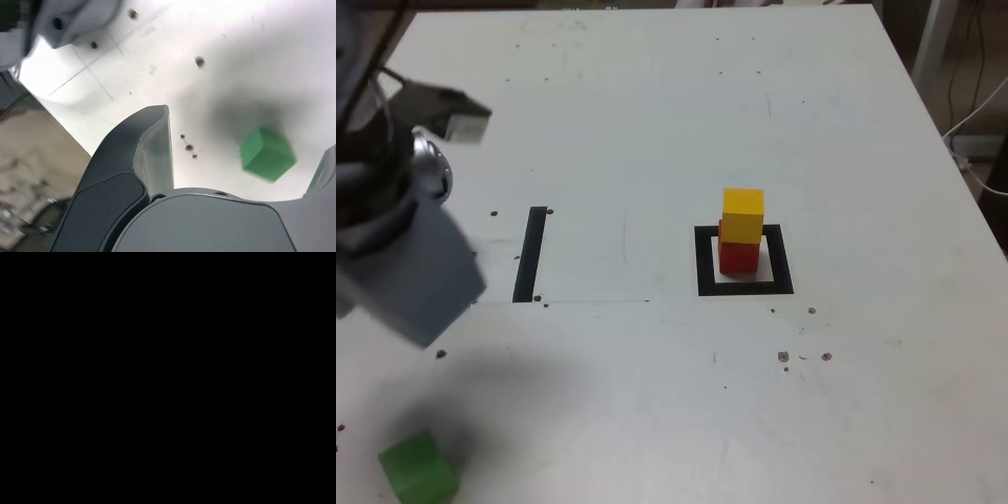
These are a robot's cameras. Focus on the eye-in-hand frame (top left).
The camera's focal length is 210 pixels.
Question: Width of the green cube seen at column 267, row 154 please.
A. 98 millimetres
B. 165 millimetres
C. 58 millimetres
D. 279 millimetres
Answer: C

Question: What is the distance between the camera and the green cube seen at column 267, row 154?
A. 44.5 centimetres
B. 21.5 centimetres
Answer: B

